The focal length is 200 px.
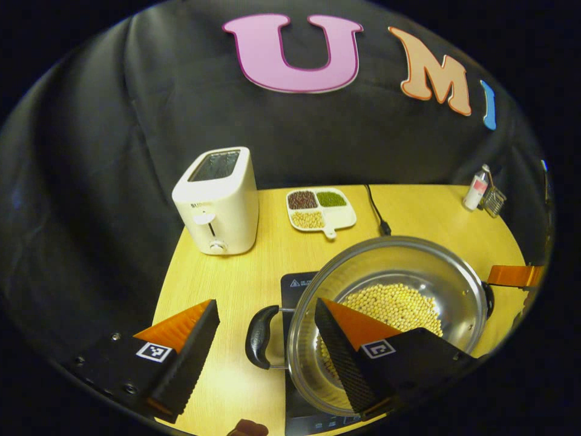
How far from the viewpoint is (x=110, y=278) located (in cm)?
27.5

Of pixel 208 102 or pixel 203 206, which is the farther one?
pixel 208 102

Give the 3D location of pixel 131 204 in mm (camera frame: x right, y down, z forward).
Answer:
(-376, -40, 345)

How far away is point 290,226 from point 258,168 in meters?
0.192

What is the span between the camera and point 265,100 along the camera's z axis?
35.2cm

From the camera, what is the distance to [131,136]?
11.76 inches

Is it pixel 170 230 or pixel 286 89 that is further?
pixel 170 230

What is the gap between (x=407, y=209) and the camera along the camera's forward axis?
475 millimetres

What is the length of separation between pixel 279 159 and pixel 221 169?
0.609ft

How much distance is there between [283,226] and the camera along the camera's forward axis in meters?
0.408

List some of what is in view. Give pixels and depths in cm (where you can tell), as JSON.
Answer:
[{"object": "white toaster", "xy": [218, 203], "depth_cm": 25.3}, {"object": "black induction cooktop", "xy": [294, 283], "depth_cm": 25.8}, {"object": "steel pot", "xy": [421, 272]}]

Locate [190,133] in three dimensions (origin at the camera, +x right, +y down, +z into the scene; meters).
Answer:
(-0.229, -0.231, 0.372)

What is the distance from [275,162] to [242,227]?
0.796ft

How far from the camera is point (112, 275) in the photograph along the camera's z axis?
0.935 ft

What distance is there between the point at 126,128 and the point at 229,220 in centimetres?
37.0

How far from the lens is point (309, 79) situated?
0.317m

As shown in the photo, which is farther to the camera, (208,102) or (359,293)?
(208,102)

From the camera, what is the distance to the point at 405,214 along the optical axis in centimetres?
45.6
